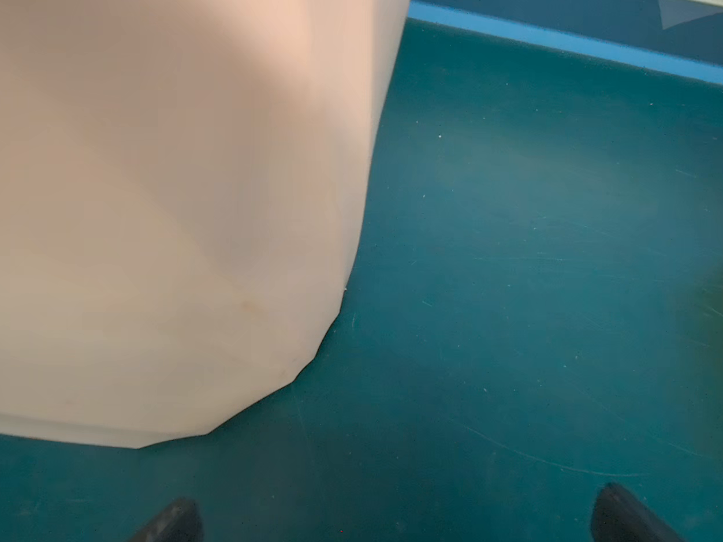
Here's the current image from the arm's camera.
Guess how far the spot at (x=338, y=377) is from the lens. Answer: about 16.6 cm
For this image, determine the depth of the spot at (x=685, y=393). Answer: about 16.4 cm
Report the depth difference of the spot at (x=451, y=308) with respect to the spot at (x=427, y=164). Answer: about -5.6 cm
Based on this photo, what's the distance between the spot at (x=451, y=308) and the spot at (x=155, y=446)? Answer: about 13.2 cm
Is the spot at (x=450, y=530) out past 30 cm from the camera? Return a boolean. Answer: false
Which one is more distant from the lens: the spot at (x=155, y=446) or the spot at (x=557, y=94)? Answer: the spot at (x=557, y=94)
